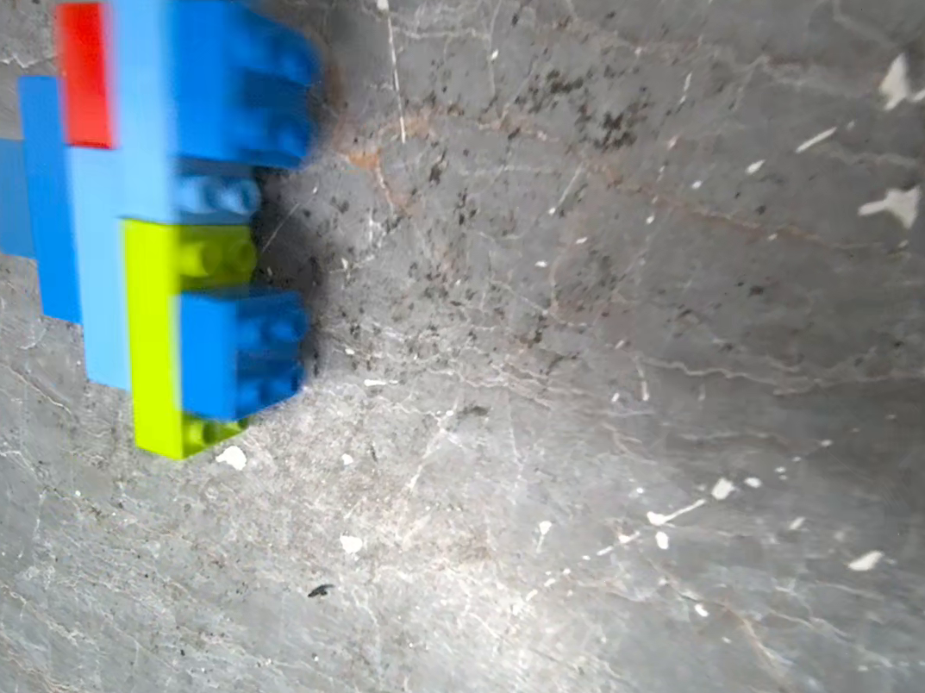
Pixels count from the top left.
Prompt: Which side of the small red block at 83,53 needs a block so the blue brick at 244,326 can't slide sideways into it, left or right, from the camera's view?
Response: right

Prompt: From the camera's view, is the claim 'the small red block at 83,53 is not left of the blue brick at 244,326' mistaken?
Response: yes

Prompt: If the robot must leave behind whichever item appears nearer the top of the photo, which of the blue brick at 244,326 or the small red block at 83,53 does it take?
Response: the blue brick

